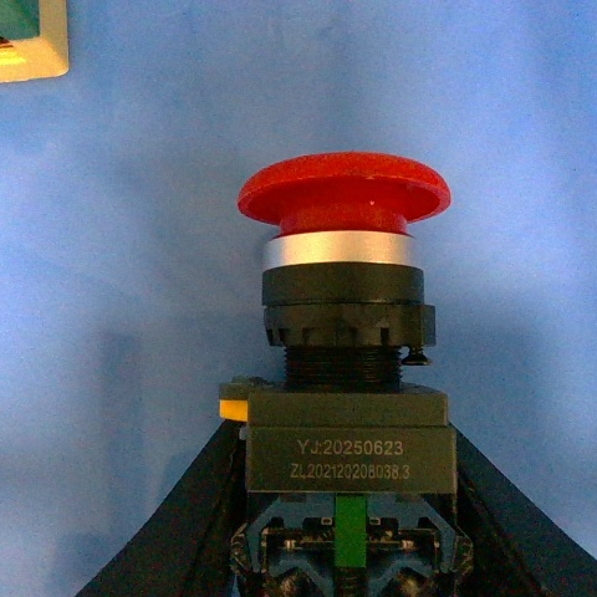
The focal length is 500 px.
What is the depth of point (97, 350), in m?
0.115
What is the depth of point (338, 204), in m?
0.085
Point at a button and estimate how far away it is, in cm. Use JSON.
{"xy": [343, 190], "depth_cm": 8.2}
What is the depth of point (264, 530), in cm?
7.7
